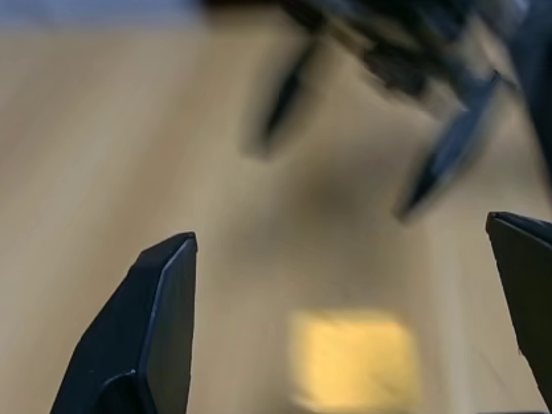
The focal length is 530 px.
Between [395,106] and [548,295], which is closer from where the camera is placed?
[548,295]

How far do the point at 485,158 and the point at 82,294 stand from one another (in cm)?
32.0

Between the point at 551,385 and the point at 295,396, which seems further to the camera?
the point at 295,396

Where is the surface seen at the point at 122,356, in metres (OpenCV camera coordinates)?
(-0.024, 0.023, 0.080)

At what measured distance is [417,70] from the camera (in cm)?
27.1

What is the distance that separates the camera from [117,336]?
0.276 ft

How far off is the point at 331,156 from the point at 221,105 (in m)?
0.121

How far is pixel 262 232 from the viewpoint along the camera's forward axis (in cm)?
37.2

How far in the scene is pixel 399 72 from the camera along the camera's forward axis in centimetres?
27.5

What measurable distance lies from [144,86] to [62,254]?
21.2 centimetres

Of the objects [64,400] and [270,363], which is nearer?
[64,400]

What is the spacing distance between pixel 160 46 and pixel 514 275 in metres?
0.519

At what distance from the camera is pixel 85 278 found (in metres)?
0.346

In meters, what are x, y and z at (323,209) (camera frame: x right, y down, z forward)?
(0.035, 0.002, 0.386)

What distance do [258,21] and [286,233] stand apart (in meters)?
0.326

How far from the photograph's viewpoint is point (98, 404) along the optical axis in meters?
0.073

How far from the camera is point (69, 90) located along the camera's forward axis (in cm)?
50.1

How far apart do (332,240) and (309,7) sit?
157 millimetres

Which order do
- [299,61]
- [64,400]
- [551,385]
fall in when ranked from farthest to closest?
[299,61]
[551,385]
[64,400]

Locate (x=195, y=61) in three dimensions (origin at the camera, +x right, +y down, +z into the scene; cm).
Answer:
(-8.3, -15.0, 54.4)

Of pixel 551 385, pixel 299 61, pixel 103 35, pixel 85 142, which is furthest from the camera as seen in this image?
pixel 103 35

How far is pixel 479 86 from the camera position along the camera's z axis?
258mm

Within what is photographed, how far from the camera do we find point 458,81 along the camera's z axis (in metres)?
0.261
